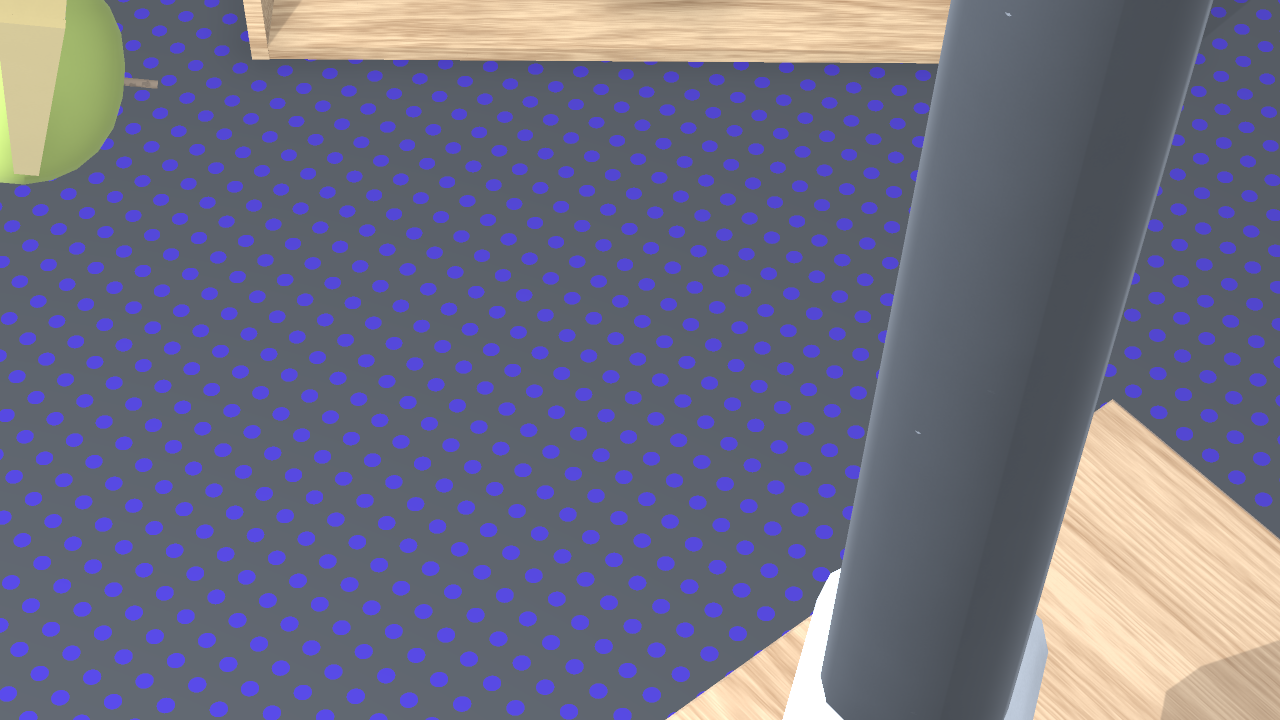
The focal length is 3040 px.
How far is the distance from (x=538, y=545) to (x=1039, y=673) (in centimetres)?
95.0

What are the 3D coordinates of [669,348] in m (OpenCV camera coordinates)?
(0.020, -0.008, 2.108)

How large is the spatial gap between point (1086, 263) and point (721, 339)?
1.295 meters

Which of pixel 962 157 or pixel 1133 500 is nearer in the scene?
pixel 962 157

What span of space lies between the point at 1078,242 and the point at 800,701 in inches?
11.39

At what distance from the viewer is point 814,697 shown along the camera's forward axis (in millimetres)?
1044

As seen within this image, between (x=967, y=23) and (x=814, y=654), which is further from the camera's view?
(x=814, y=654)

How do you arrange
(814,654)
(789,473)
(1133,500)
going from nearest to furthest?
1. (814,654)
2. (1133,500)
3. (789,473)

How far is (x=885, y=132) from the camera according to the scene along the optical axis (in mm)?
2235

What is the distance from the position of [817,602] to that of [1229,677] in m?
0.211

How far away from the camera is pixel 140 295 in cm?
214.3

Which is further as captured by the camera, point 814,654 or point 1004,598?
point 814,654

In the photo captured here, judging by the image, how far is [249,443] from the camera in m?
2.059

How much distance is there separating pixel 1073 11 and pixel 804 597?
1.256 m

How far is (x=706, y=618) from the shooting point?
1966 millimetres

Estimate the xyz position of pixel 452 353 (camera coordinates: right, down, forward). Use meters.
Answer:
(-0.130, -0.004, 2.107)

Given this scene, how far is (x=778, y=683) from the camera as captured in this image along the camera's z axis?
1215 millimetres

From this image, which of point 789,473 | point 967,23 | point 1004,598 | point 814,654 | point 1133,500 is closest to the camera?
point 967,23

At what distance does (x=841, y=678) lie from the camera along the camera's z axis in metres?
1.016

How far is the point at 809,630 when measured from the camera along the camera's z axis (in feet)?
3.575

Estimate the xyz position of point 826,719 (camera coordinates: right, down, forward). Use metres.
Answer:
(0.063, 0.122, 1.031)

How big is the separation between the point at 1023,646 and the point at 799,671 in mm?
105

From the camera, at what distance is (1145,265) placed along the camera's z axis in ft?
7.057
